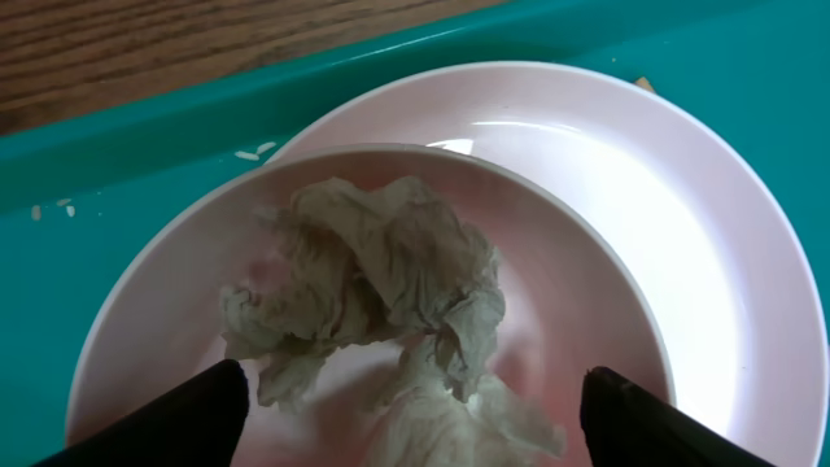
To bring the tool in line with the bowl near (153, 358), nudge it left.
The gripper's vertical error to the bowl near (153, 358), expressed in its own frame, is 8 mm up.
